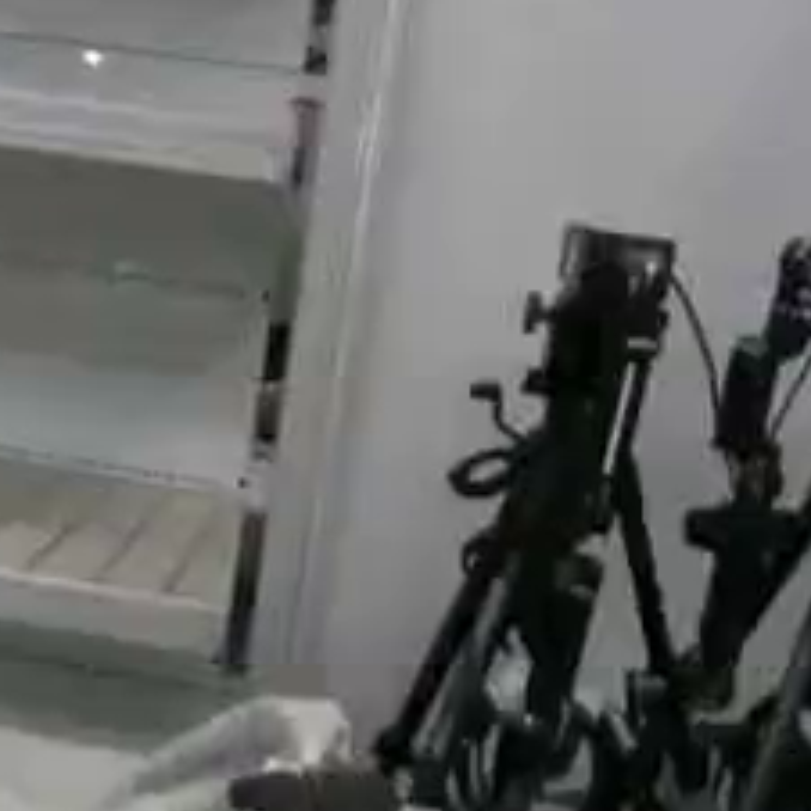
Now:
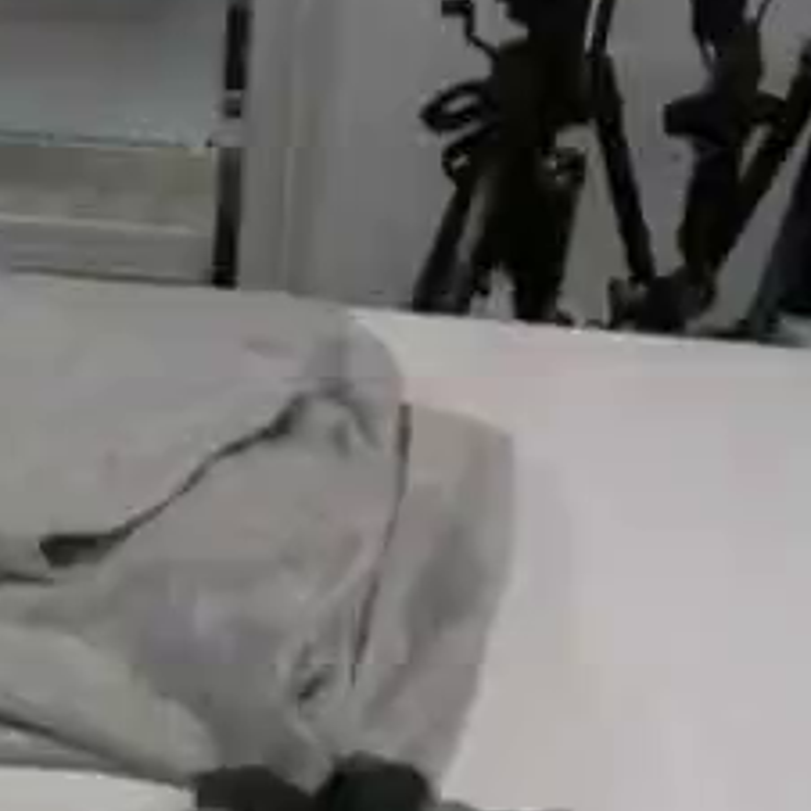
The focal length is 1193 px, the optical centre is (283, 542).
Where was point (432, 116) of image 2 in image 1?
[458, 481]
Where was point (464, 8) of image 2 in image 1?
[492, 394]
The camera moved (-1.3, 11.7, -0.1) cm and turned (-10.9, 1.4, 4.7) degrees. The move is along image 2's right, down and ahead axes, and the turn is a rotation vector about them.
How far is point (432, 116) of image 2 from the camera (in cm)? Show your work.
Match in image 1: (458, 481)
Lens distortion: small
Without the rotation = (458, 481) rotated by (10.9, -1.4, -4.7) degrees = (418, 236)
Disparity in y = 236 - 116 = 120 px
Pixels from centre = 236 - 542 = -306 px
Depth = (focal length * move down - pixels from centre * move ahead) / disparity = (1193 * 11.7 - (-306) * (-0.1)) / 120 = (13958.1 - 30.6) / 120 = 13927.5 / 120 = 116.1 cm
